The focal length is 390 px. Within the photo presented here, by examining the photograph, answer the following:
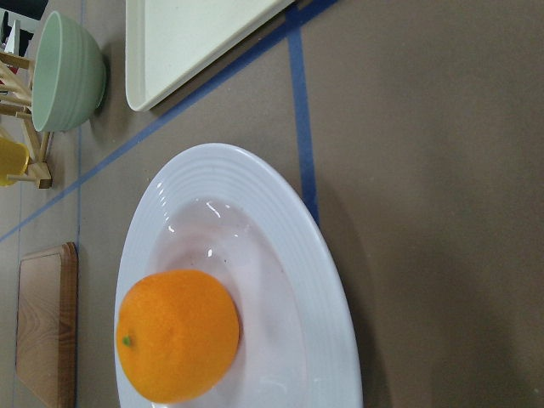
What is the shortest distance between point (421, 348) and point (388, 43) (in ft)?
0.432

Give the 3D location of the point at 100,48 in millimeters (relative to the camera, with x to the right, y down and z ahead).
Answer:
(-212, -191, 484)

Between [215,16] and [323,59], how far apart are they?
0.391 ft

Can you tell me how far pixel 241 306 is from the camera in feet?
0.754

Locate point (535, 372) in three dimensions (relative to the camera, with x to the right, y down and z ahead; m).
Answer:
(0.086, 0.056, 0.127)

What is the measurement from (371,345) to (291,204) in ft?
0.237

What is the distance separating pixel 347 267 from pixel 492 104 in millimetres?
91

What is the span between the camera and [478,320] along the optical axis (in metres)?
0.141

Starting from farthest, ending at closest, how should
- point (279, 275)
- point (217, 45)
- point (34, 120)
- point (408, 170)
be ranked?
point (34, 120)
point (217, 45)
point (279, 275)
point (408, 170)

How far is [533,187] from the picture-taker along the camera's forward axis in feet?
0.429

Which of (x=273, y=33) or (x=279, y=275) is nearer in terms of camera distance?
(x=279, y=275)

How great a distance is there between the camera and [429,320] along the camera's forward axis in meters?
0.155

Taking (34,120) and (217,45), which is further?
(34,120)

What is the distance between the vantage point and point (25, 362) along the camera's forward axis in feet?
2.054

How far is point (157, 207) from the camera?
266 mm

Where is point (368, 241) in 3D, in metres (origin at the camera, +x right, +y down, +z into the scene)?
(0.044, 0.018, 0.178)

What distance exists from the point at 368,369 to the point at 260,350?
6.4 centimetres

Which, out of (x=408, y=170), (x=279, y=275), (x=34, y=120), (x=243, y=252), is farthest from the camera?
(x=34, y=120)

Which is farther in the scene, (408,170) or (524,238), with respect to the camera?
(408,170)

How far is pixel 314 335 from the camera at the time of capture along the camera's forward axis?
161mm

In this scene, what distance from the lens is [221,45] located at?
255 millimetres

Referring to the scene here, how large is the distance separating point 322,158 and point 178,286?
10.8 centimetres

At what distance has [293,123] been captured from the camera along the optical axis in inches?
8.64
